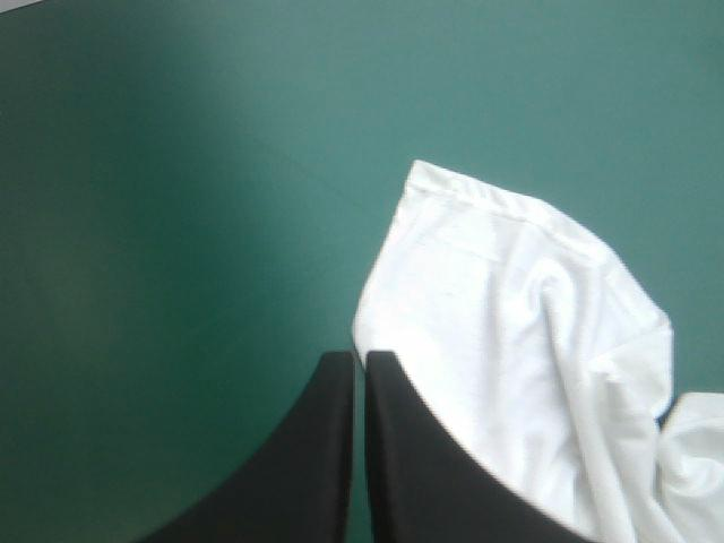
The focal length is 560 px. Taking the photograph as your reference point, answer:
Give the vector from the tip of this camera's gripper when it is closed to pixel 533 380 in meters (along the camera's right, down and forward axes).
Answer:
(0.112, 0.057, 0.244)

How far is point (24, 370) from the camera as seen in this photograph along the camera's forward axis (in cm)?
37.3

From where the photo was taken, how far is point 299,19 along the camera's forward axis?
0.48 metres

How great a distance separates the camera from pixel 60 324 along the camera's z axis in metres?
0.39

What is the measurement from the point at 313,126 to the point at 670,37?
30.4 centimetres

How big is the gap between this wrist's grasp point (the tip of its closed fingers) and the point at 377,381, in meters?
0.02

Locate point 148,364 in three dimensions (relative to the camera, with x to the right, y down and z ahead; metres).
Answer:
(-0.138, 0.080, 0.373)

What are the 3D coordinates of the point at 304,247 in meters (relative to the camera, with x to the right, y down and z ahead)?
(-0.038, 0.003, 0.403)

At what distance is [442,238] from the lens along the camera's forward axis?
1.327 ft

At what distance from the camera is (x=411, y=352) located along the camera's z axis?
373 mm

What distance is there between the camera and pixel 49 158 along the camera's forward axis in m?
0.43

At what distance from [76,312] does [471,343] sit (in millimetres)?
270

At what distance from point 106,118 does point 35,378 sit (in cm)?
20.4

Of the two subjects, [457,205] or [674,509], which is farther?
[457,205]

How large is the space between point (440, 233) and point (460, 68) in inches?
5.91

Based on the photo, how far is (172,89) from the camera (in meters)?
0.46

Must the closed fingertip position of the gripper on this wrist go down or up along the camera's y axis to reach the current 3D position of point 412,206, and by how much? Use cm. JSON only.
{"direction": "up", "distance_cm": 5.9}

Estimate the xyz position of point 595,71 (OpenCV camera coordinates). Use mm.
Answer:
(193, -139, 457)

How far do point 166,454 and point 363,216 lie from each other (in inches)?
8.05

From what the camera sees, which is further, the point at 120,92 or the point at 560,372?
the point at 120,92

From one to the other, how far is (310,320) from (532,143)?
0.714 feet

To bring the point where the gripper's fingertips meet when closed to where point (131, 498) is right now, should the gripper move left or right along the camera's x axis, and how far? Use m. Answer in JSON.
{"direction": "left", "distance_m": 0.139}

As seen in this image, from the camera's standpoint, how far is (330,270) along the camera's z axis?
396 millimetres

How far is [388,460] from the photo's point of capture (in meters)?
0.08
